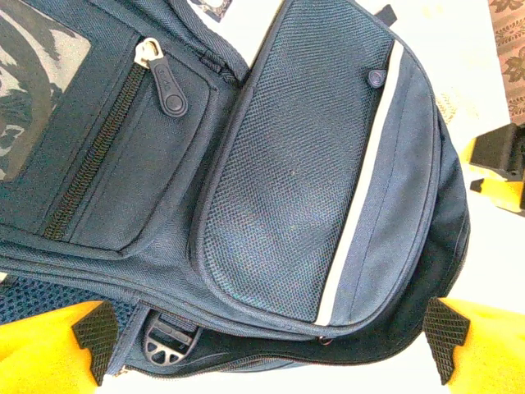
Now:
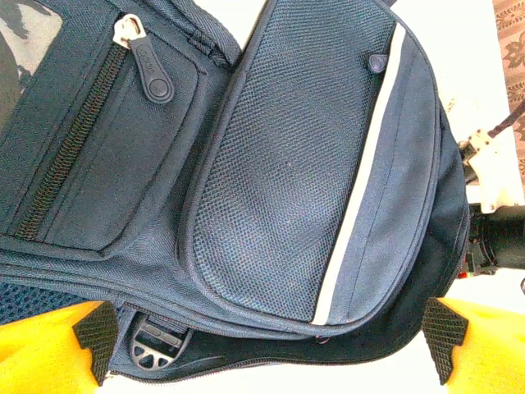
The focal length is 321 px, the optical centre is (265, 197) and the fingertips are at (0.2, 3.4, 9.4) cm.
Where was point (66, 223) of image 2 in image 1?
[90, 225]
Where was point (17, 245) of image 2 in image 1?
[46, 244]
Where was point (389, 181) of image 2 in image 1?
[389, 189]
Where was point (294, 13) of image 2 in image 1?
[298, 33]
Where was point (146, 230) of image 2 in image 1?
[161, 232]
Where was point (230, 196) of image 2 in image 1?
[238, 202]
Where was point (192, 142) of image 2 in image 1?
[203, 152]
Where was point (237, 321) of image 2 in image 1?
[244, 320]
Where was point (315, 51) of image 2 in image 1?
[317, 67]
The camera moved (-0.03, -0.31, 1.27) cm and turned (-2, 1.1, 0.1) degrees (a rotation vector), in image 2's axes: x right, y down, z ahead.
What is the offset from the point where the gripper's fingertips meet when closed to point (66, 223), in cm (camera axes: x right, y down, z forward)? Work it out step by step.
Same point in image 1: (90, 225)
Lens distortion: small
With the camera's turn undone = (90, 225) rotated by (2, -1.1, -0.1) degrees = (82, 214)
Parallax in x = 82 - 66 = 16 px
Pixels from centre = 82 - 265 = -183 px
Depth = (focal length · move right - pixels from centre · move ahead) / parallax = (321 · (-0.03) - (-183) · 1.27) / 16 = (-9.63 - (-232.41)) / 16 = 222.78 / 16 = 13.9 cm
Right of the camera = (x - centre x) · depth / focal length = (66 - 265) · 13.9 / 321 = -8.6 cm
Down from the camera = (y - centre y) · depth / focal length = (223 - 197) · 13.9 / 321 = 1.1 cm
From the fingertips = (right, down, depth) - fingertips = (-8.6, 1.1, 13.9) - (0.2, 3.4, 9.4) = (-8.8, -2.3, 4.5) cm
Between the fingers? no
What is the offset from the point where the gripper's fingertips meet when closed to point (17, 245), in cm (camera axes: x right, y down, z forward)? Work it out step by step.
Same point in image 1: (46, 244)
Lens distortion: small
With the camera's turn undone = (46, 244) rotated by (2, -1.1, -0.1) degrees = (38, 234)
Parallax in x = 38 - 17 = 21 px
Pixels from centre = 38 - 265 = -227 px
Depth = (focal length · move right - pixels from centre · move ahead) / parallax = (321 · (-0.03) - (-227) · 1.27) / 21 = (-9.63 - (-288.29)) / 21 = 278.66 / 21 = 13.3 cm
Right of the camera = (x - centre x) · depth / focal length = (17 - 265) · 13.3 / 321 = -10.3 cm
Down from the camera = (y - centre y) · depth / focal length = (245 - 197) · 13.3 / 321 = 2.0 cm
From the fingertips = (right, down, depth) - fingertips = (-10.3, 2.0, 13.3) - (0.2, 3.4, 9.4) = (-10.5, -1.4, 3.9) cm
Between the fingers? no
